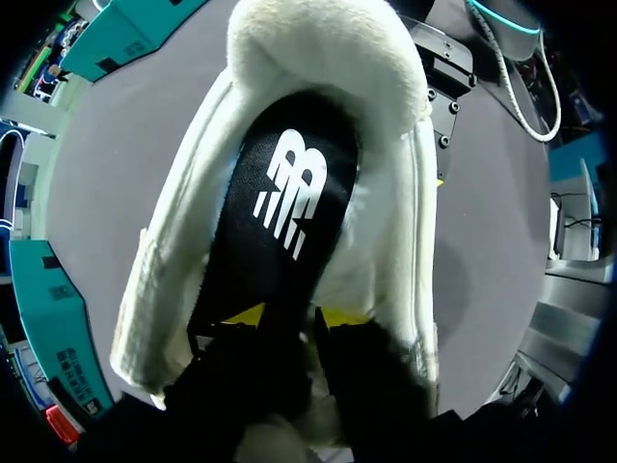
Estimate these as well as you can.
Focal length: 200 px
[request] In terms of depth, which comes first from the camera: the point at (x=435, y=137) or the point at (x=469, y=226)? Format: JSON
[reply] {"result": "point at (x=435, y=137)"}
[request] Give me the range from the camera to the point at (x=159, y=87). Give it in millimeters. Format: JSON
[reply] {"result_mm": 151}
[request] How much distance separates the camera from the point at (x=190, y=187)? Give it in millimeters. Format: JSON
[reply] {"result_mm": 59}
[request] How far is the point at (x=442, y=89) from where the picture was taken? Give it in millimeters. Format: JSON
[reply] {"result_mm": 63}
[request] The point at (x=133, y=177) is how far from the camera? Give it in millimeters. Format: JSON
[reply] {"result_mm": 150}
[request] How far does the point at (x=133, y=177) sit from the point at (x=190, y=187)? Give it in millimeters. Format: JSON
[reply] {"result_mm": 168}
